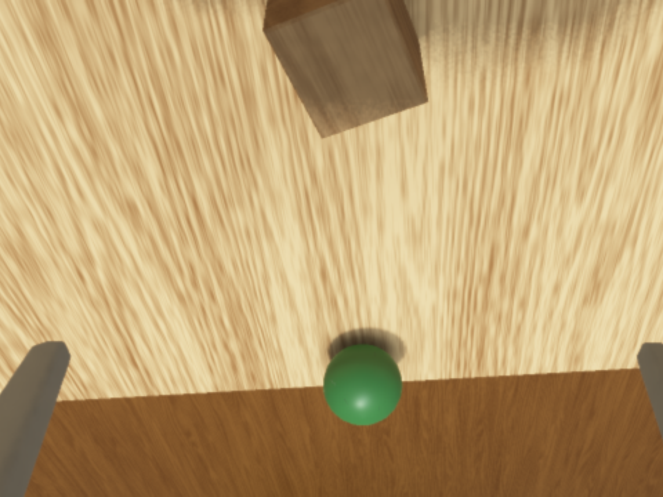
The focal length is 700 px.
[INFO] line length the ball at 362,384 to the block at 347,58: 14.5 centimeters.
[INFO] distance between the spot at pixel 424,153 and the spot at pixel 557,348: 12.3 centimeters.
[INFO] the spot at pixel 224,285–the spot at pixel 205,280 distance: 0.7 centimeters.
